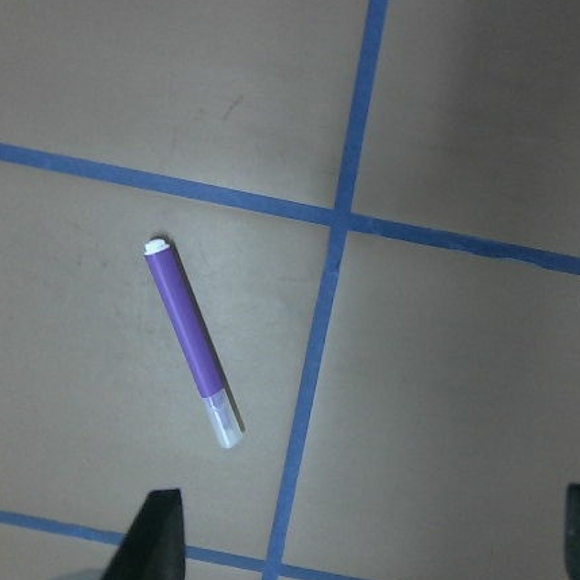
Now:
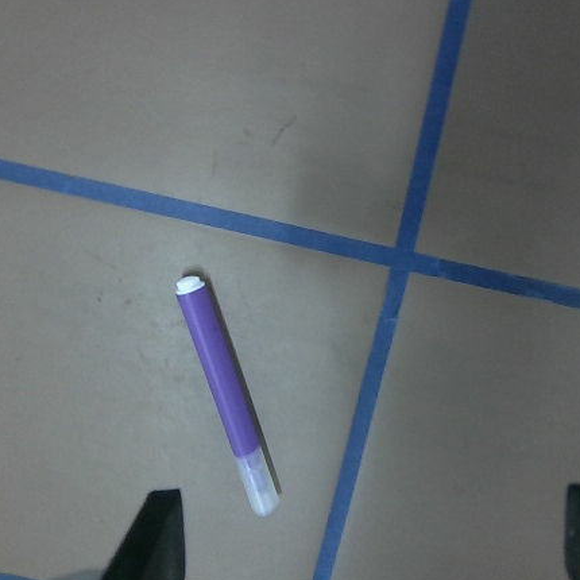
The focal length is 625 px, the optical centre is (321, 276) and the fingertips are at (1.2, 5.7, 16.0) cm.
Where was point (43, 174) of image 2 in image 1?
[28, 153]
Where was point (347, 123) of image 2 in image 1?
[287, 100]
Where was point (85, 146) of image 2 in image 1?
[63, 127]
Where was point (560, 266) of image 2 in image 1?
[478, 221]
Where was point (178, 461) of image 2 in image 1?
[153, 405]
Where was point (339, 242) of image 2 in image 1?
[285, 205]
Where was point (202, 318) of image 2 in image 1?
[168, 276]
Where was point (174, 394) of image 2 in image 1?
[147, 345]
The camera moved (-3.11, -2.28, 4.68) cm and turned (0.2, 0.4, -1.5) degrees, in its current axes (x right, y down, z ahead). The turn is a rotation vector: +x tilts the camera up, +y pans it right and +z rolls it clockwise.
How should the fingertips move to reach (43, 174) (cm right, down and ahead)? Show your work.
Match in image 1: (28, 153)
Lens distortion: small
Corrected for the turn = (28, 153) rotated by (-0.2, -0.4, 1.5) degrees = (26, 147)
Shift in y = 147 - 174 = -27 px
Pixels from centre = 147 - 276 = -129 px
Depth = (focal length * move down - pixels from centre * move ahead) / shift = (625 * (-2.28) - (-129) * 4.68) / (-27) = (-1425 - (-603.72)) / (-27) = -821.28 / (-27) = 30.4 cm
Right of the camera = (x - centre x) * depth / focal length = (43 - 321) * 30.4 / 625 = -13.5 cm
Down from the camera = (y - centre y) * depth / focal length = (174 - 276) * 30.4 / 625 = -5.0 cm
From the fingertips = (right, down, depth) - fingertips = (-13.5, -5.0, 30.4) - (1.2, 5.7, 16.0) = (-14.7, -10.7, 14.4) cm
Between the fingers? no
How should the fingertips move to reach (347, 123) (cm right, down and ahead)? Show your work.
Match in image 1: (287, 100)
Lens distortion: small
Corrected for the turn = (287, 100) rotated by (-0.2, -0.4, 1.5) degrees = (287, 101)
Shift in x = 287 - 347 = -60 px
Pixels from centre = 287 - 321 = -34 px
Depth = (focal length * move right - pixels from centre * move ahead) / shift = (625 * (-3.11) - (-34) * 4.68) / (-60) = (-1943.75 - (-159.12)) / (-60) = -1784.63 / (-60) = 29.7 cm
Right of the camera = (x - centre x) * depth / focal length = (347 - 321) * 29.7 / 625 = 1.2 cm
Down from the camera = (y - centre y) * depth / focal length = (123 - 276) * 29.7 / 625 = -7.3 cm
From the fingertips = (right, down, depth) - fingertips = (1.2, -7.3, 29.7) - (1.2, 5.7, 16.0) = (0.0, -13.0, 13.7) cm
Between the fingers? no
